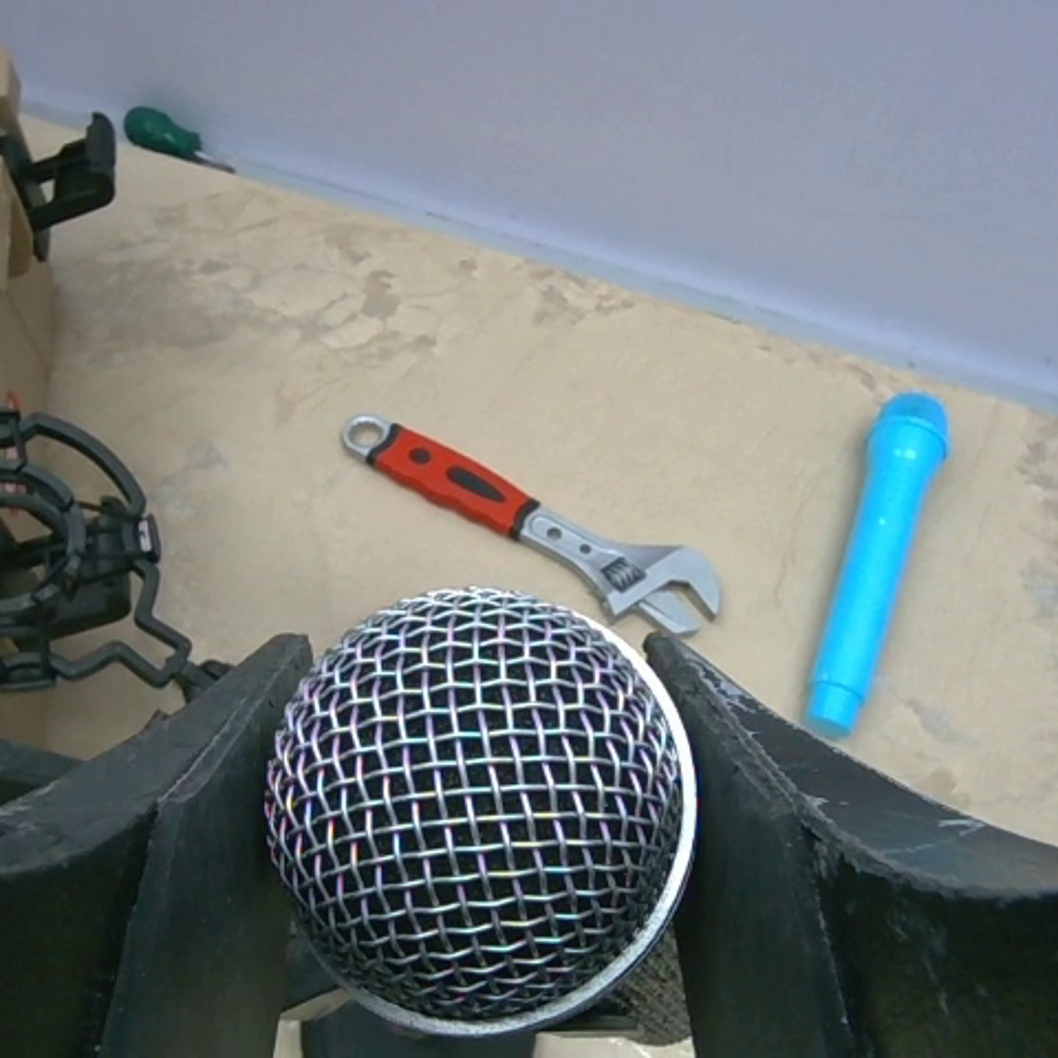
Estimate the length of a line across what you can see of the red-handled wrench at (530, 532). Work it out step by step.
True size ≈ 23.2 cm
Edges: (366, 462), (717, 611)
Size in the image = √((717 − 366)² + (611 − 462)²) = 381 px
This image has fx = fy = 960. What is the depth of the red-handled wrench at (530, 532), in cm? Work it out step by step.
Depth = focal length × true size ÷ size in the image = 960 × 23.2 ÷ 381 = 58.5 cm
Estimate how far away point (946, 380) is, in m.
0.670
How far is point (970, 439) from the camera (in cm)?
64.0
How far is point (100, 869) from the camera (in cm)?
6.7
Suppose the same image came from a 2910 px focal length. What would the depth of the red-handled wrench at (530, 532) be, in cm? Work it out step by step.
Depth = focal length × true size ÷ size in the image = 2910 × 23.2 ÷ 381 = 177.2 cm
